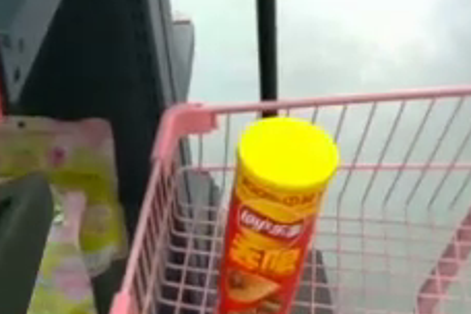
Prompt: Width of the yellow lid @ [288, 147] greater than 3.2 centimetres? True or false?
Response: True

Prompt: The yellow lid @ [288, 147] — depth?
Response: Somewhere near 0.467 metres.

